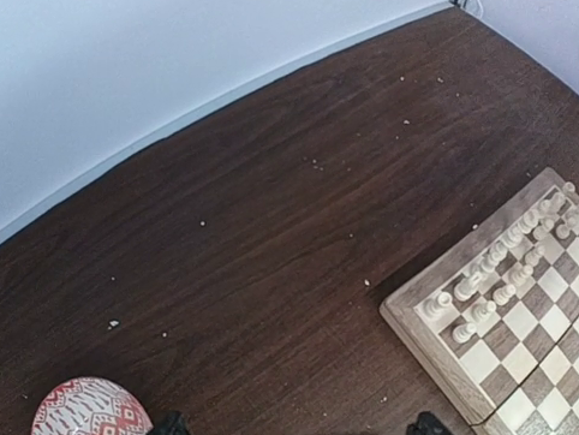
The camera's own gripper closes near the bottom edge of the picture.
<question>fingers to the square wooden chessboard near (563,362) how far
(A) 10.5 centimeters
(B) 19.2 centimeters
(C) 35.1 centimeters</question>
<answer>C</answer>
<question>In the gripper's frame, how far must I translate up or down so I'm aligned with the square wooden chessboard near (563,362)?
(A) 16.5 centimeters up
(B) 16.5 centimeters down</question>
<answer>B</answer>
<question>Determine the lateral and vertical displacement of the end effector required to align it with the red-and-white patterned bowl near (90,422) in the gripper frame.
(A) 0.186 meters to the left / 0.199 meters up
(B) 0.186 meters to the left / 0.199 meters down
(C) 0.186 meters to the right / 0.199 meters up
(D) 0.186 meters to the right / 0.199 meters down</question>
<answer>B</answer>
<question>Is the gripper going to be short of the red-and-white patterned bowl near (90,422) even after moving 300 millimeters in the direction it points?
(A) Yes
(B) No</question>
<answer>B</answer>
